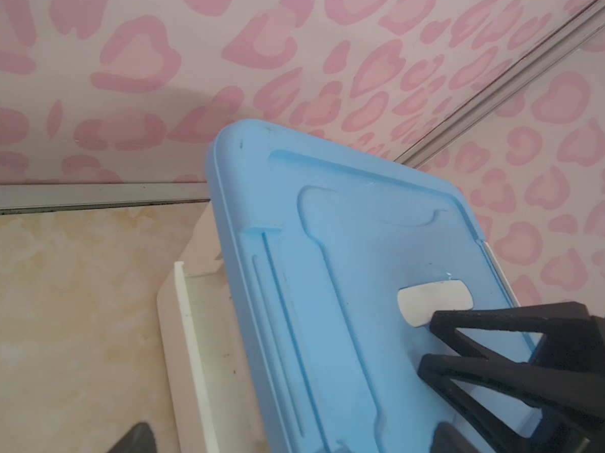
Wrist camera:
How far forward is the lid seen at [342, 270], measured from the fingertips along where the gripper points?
About 0.104 metres.
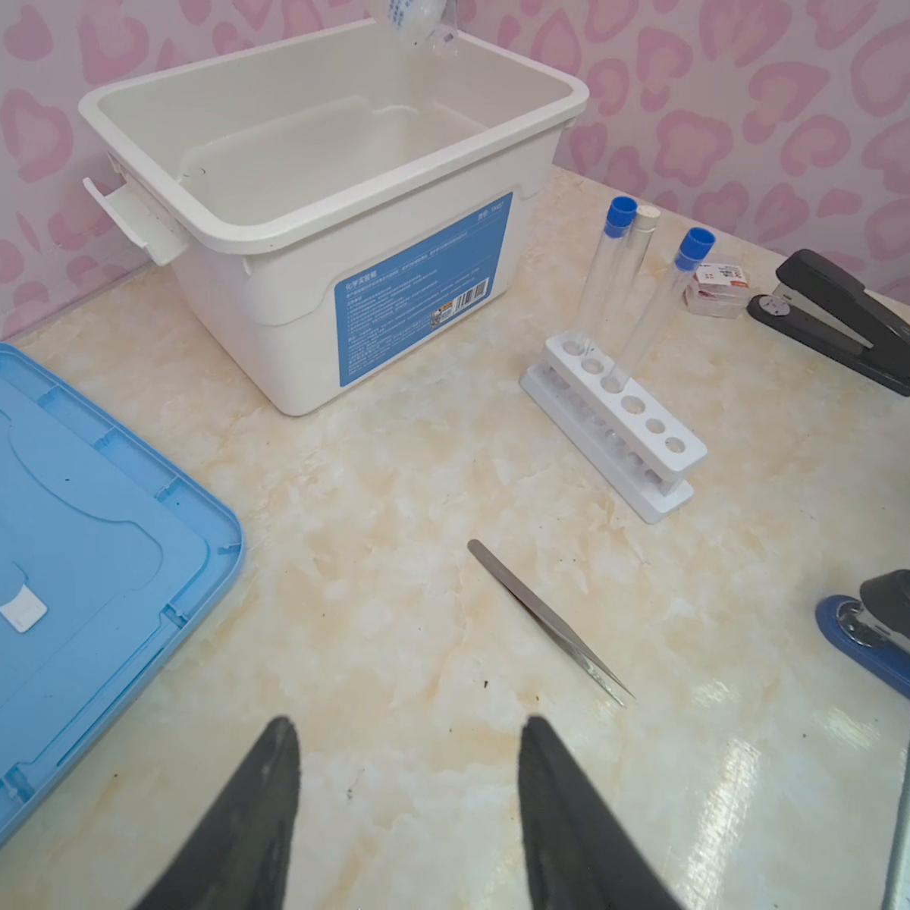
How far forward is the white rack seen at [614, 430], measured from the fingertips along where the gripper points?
About 0.279 metres.
